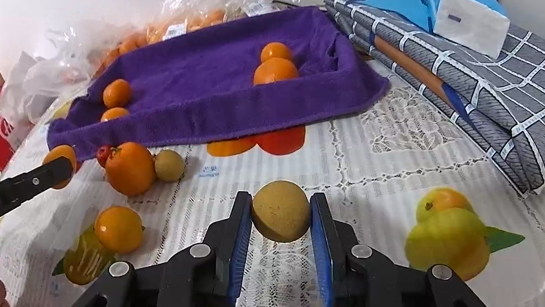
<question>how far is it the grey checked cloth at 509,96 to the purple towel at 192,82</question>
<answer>32.5cm</answer>
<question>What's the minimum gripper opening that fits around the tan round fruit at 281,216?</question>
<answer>2.4cm</answer>
